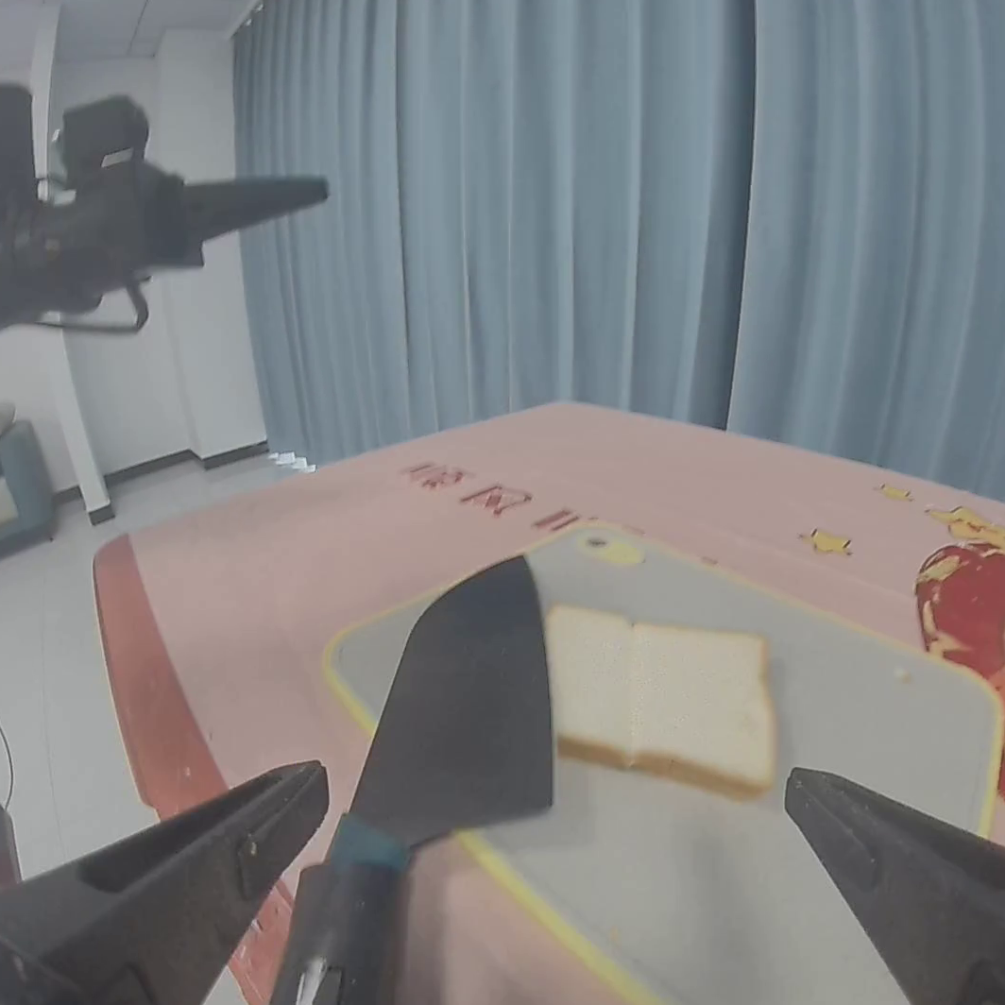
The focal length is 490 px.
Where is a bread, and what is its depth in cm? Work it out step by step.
Location: (646, 696)
Edges: (550, 685), (774, 720)
Apparent size = √((774 - 550)² + (720 - 685)²) = 227 px
Actual size ≈ 8.3 cm
Depth = focal length · actual size / apparent size = 490 · 8.3 / 227 = 17.9 cm
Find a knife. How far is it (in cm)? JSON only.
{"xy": [463, 741], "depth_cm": 15.7}
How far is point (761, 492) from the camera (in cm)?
39.3
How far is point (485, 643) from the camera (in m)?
0.203
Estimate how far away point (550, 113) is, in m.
1.046
